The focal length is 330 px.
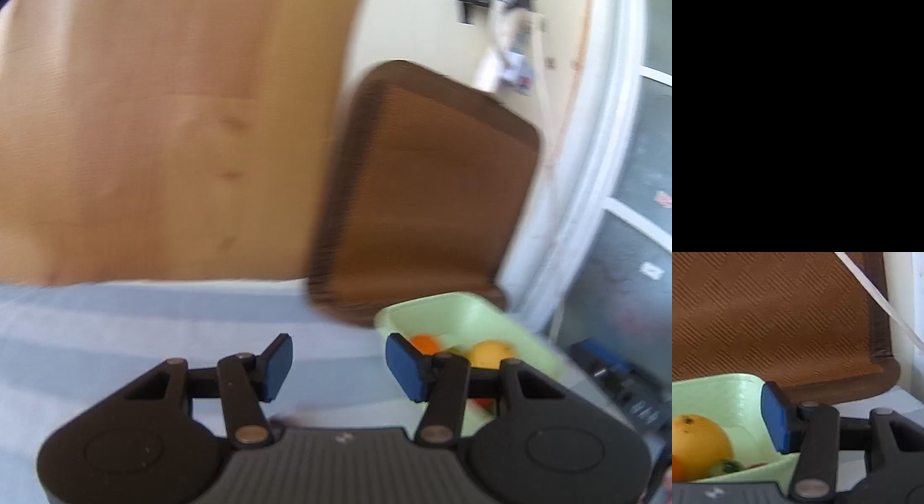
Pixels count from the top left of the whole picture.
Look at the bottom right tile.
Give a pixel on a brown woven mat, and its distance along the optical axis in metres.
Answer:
(734, 273), 0.390 metres

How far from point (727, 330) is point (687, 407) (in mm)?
128

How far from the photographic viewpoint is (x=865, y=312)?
1.459ft

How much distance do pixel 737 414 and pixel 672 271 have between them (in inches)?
7.55

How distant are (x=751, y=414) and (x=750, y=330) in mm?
138

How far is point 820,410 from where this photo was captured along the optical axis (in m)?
0.099

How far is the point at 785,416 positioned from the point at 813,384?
325 mm

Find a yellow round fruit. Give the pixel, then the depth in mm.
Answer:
(695,442), 215 mm

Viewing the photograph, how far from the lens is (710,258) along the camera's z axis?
37.6cm

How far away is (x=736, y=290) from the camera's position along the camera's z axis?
39.6 centimetres

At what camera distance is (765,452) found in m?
0.277

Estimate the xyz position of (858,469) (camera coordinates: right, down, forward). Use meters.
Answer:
(0.048, 0.069, 0.246)

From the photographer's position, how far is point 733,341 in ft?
1.370

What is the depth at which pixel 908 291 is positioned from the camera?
0.460 meters

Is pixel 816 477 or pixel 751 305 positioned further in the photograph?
pixel 751 305

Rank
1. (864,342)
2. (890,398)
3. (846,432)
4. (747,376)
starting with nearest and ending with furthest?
(846,432)
(747,376)
(890,398)
(864,342)

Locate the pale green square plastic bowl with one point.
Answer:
[747, 388]

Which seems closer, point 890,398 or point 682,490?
point 682,490

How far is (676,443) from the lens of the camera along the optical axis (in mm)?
211

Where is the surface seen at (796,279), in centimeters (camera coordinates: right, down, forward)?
(0.0, -12.1, 40.8)
